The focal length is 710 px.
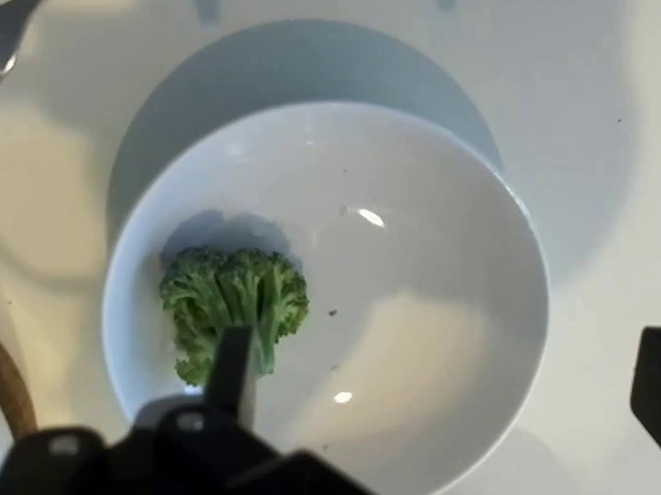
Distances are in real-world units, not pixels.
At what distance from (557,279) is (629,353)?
5.9 cm

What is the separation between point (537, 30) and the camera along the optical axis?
0.315m

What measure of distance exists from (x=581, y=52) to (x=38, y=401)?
29.2 cm

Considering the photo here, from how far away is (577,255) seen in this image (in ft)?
1.131

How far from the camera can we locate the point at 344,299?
32.9 centimetres

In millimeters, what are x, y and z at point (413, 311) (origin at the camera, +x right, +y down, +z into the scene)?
(39, 31, 333)

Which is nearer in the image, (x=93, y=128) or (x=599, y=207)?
(x=93, y=128)

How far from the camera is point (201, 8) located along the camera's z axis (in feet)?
0.957

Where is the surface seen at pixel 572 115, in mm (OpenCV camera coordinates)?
(110, -60, 327)

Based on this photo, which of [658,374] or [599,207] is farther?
[599,207]

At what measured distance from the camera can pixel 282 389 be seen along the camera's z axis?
33.2 centimetres

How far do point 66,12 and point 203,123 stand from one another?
68mm

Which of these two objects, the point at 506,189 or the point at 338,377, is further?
the point at 338,377

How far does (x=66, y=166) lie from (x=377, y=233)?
13.8 cm

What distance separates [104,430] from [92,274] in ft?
0.252

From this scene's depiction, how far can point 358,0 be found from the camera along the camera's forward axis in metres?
0.300

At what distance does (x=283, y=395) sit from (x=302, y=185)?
0.100 meters

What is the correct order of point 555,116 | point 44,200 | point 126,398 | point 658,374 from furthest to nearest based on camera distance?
point 555,116
point 44,200
point 126,398
point 658,374

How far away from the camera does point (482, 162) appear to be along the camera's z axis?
27.2cm

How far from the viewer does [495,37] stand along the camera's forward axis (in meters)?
0.313

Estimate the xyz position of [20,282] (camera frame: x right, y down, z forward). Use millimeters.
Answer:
(-136, 15, 307)

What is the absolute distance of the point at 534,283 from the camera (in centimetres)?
29.5

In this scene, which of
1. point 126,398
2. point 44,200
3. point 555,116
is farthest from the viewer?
point 555,116
